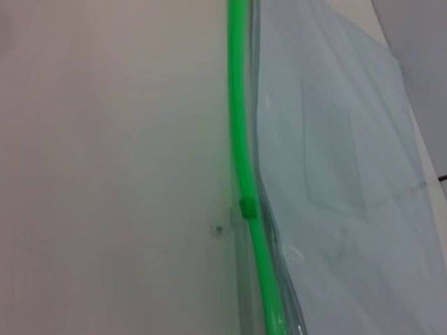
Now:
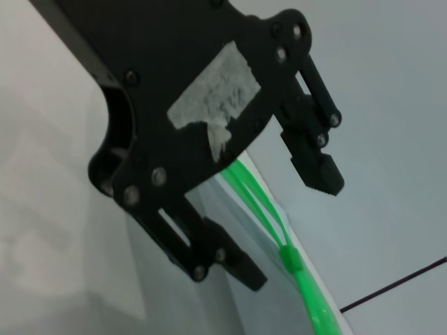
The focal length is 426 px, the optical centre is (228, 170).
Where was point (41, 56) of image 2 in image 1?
out of view
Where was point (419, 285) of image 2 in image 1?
out of view
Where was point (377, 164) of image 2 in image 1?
out of view
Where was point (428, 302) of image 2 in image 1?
out of view
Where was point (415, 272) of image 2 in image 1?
out of view
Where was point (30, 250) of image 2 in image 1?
[173, 14]
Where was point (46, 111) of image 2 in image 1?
out of view
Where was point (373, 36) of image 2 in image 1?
out of view
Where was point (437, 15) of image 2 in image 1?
out of view
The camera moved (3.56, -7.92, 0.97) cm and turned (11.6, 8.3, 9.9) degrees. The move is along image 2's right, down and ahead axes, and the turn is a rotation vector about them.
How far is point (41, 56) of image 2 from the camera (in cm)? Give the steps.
Match in image 1: out of view, so can't triangulate
Estimated depth ≈ 36.6 cm
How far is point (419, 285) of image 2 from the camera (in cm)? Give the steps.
Match in image 1: out of view, so can't triangulate
Estimated depth ≈ 41.5 cm
